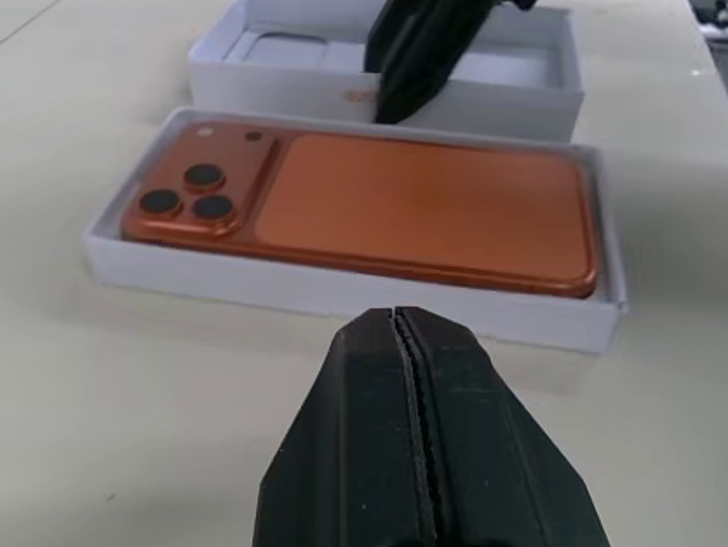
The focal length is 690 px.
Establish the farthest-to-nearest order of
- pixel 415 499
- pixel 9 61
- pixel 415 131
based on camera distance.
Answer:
1. pixel 9 61
2. pixel 415 131
3. pixel 415 499

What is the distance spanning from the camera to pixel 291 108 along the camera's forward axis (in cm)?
31.4

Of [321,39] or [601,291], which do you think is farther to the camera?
[321,39]

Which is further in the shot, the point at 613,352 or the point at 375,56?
the point at 375,56

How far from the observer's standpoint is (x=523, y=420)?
0.072 metres

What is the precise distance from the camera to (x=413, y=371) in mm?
76

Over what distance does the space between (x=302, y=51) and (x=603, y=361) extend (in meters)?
0.239

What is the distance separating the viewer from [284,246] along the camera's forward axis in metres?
0.217

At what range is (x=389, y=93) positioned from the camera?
0.288 meters

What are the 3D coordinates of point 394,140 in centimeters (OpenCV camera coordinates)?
(1.1, -5.1, 26.1)

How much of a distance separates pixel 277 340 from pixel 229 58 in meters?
0.198

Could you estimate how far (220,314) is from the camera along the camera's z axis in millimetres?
234

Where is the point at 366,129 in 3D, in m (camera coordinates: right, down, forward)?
(0.001, -0.056, 0.269)

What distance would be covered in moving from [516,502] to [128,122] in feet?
0.985

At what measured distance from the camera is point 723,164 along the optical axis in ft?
1.016

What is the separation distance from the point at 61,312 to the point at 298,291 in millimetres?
83

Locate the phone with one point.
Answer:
(425, 204)

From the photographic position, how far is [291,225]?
0.224m
